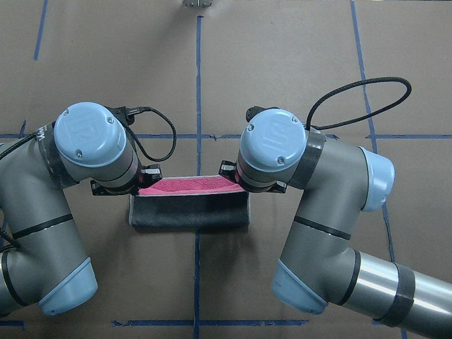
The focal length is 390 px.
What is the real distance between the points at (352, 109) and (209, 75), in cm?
34.9
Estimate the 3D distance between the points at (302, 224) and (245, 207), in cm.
32.0
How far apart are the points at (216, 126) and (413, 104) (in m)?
0.472
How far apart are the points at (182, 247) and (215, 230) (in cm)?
7.6
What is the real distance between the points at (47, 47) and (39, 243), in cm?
67.9
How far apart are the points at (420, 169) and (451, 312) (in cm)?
48.0
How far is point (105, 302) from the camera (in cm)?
76.8
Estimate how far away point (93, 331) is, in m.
0.747
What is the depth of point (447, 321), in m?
0.467
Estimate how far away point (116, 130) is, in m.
0.471
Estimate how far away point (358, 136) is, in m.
0.898
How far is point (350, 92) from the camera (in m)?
0.941
